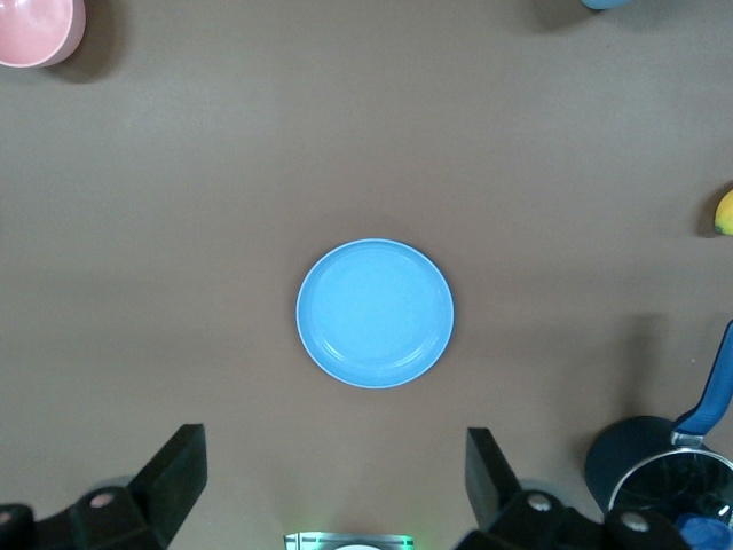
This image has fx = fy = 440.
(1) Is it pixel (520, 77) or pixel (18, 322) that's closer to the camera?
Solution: pixel (520, 77)
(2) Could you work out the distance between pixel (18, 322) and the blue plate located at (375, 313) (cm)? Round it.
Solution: 49 cm
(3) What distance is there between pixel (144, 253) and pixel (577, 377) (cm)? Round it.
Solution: 60 cm
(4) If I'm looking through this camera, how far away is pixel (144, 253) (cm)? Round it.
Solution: 58 cm
